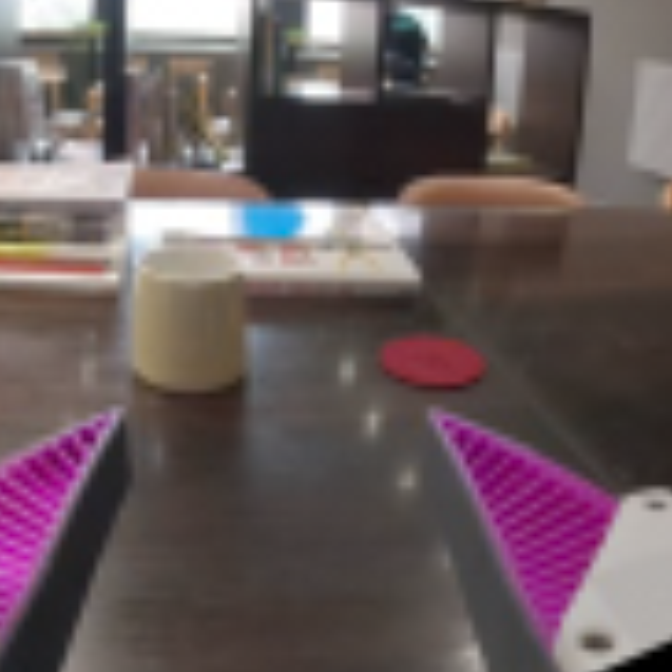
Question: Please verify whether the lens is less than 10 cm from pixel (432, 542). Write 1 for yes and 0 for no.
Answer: 0

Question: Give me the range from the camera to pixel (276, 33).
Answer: 159.0 cm

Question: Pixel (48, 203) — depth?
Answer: 61.9 cm

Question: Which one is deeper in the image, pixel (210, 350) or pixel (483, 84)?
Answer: pixel (483, 84)

